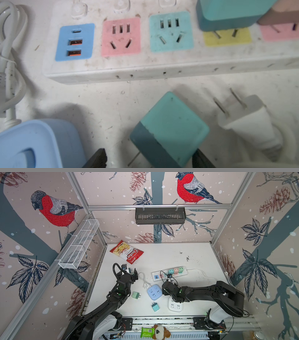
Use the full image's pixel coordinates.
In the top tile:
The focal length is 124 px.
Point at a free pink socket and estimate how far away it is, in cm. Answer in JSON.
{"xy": [121, 36], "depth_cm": 10.6}
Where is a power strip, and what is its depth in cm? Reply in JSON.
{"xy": [144, 67], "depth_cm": 9.8}
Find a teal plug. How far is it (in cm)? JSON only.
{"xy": [169, 137], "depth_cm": 7.7}
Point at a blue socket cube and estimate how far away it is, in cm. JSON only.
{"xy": [20, 156], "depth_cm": 8.6}
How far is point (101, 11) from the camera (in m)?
0.115
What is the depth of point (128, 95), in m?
0.124
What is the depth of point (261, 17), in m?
0.089
